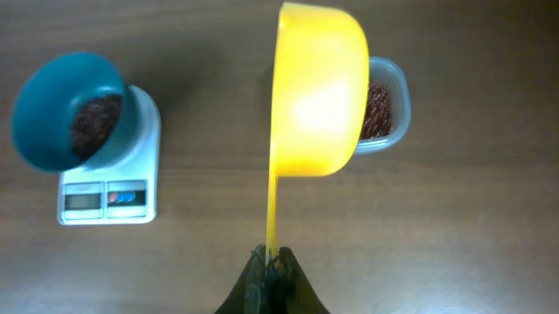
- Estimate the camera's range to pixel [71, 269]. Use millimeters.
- Roughly 427 millimeters.
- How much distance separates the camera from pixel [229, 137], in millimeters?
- It's 445 millimeters away.
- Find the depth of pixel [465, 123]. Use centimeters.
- Roughly 40.0 centimeters.
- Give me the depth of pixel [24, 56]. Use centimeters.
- About 55.0 centimeters.
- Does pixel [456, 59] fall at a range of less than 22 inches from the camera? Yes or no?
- yes
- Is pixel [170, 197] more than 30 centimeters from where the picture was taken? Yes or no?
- yes
